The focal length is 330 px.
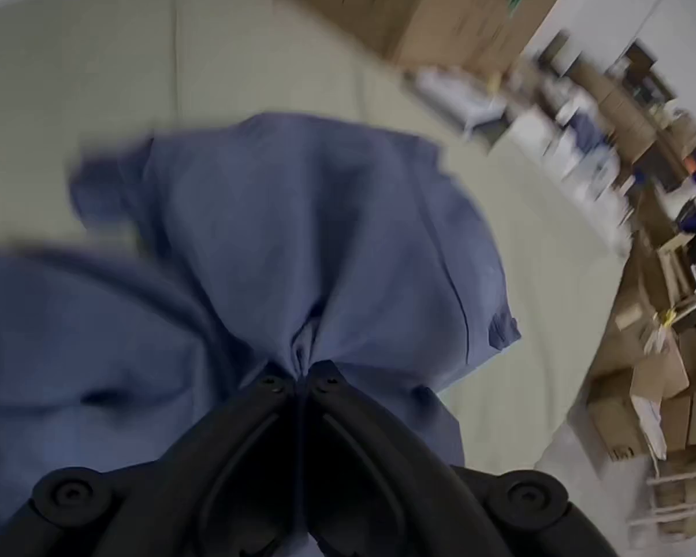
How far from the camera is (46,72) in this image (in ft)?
0.75

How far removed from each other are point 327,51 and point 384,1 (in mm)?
156

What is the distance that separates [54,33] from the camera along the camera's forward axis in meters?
0.26

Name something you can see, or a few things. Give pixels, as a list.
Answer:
- short-sleeved shirt (289, 257)

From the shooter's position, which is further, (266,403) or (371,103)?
(371,103)

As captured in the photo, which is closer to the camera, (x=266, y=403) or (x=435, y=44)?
(x=266, y=403)

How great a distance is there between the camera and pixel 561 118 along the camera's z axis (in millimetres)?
653

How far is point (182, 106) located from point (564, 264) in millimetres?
563

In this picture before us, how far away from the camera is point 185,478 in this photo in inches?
2.14

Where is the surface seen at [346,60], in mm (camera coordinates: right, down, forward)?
(8, -363, 468)

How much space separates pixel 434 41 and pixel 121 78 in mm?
575

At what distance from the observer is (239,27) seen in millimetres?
411

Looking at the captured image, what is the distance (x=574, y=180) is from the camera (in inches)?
18.56

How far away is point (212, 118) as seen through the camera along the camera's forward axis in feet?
0.98

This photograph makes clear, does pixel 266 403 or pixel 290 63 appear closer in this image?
pixel 266 403

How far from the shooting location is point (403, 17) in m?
0.44

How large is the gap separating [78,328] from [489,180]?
0.51m

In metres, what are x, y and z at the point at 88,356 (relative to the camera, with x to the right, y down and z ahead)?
(-0.153, 0.055, 0.154)
